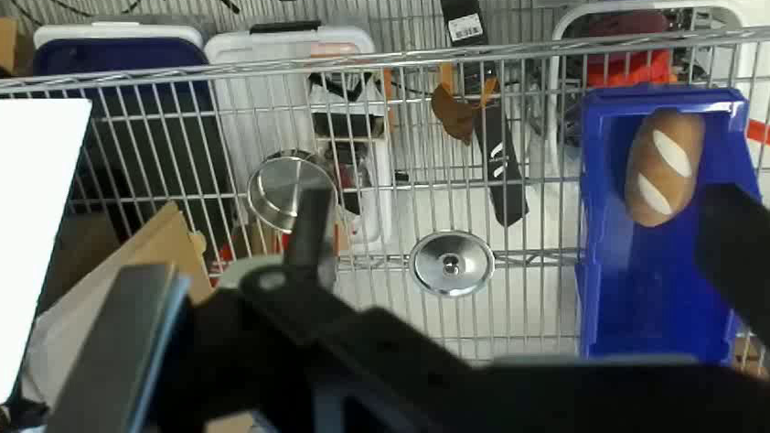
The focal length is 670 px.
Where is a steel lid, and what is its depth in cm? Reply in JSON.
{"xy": [454, 260], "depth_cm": 74.9}
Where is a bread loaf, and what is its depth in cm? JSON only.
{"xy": [668, 138], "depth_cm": 60.9}
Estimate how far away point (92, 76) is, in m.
0.823
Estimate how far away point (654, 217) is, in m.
0.650
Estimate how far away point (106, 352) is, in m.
0.098
